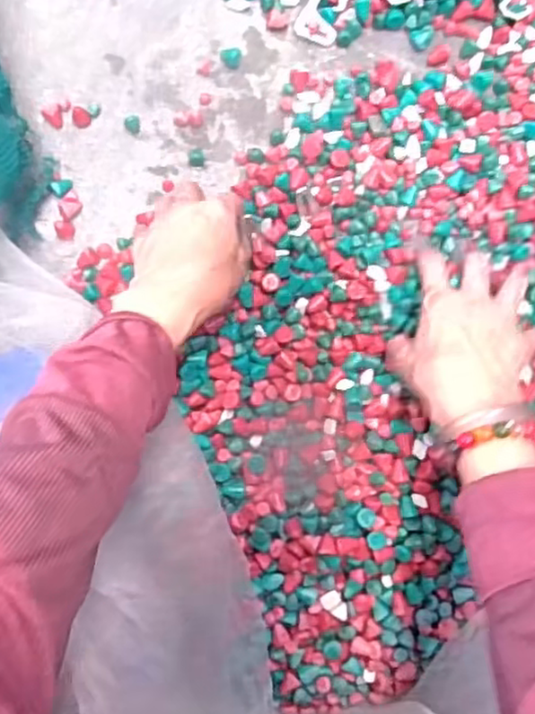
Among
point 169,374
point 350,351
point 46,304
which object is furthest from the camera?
point 350,351

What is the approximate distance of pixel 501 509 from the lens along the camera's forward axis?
0.356m

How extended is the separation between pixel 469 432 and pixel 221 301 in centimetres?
16.5

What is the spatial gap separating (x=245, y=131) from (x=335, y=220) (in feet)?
0.324

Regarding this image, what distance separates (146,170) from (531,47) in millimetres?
312

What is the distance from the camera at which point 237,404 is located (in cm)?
50.7

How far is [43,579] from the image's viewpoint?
0.965 ft

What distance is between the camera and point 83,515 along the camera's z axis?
32.0 centimetres

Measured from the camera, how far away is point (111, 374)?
0.354 m

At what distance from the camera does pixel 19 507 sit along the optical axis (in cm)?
29.7

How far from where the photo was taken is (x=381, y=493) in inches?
19.21

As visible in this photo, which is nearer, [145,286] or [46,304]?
[145,286]

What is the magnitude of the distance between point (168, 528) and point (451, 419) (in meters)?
0.205

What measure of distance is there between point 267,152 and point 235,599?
12.97 inches

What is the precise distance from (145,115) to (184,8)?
3.50 inches

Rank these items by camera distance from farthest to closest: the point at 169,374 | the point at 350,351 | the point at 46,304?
the point at 350,351 > the point at 46,304 > the point at 169,374

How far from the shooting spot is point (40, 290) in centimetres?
46.3

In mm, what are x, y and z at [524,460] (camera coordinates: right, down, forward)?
(145, 58, 383)

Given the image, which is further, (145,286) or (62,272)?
(62,272)

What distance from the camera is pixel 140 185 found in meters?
0.532

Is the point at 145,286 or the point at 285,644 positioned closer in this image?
the point at 145,286

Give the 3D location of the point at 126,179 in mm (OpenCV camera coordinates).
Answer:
(-109, -137, 532)

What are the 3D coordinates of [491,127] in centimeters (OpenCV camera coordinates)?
(17.3, -17.8, 52.9)
